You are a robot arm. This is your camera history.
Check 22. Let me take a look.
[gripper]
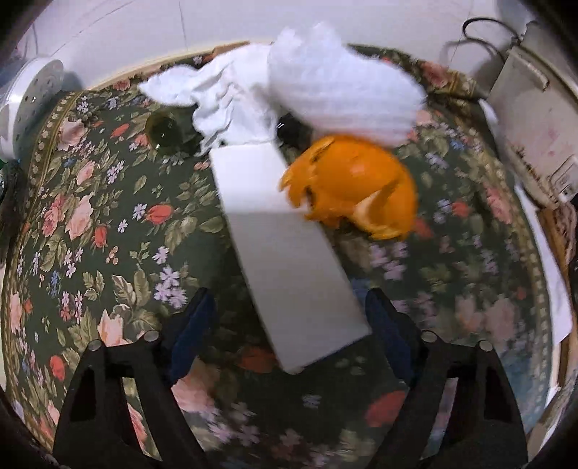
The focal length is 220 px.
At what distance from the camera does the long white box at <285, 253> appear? 12 cm
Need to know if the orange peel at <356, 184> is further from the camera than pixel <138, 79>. No
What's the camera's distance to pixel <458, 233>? 15 cm
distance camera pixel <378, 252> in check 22 14 cm
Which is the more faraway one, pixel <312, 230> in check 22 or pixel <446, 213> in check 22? Pixel <446, 213> in check 22
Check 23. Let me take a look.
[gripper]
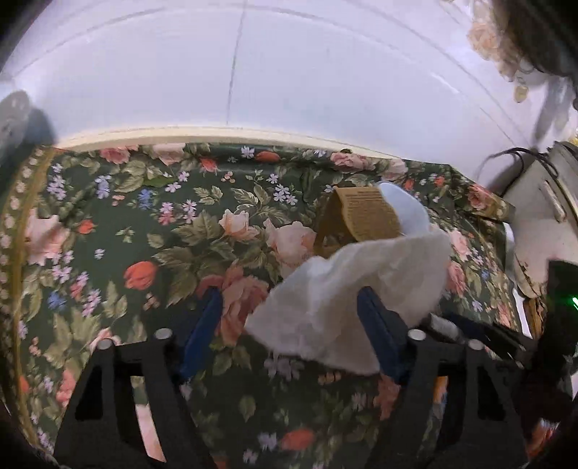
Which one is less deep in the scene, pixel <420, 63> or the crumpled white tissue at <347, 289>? The crumpled white tissue at <347, 289>
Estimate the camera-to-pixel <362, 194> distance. 15 cm
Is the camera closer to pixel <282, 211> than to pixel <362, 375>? No
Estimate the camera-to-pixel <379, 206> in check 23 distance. 14 cm
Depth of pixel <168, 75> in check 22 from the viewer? 12 cm
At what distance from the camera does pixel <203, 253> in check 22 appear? 13 cm
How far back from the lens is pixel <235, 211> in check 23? 19 cm
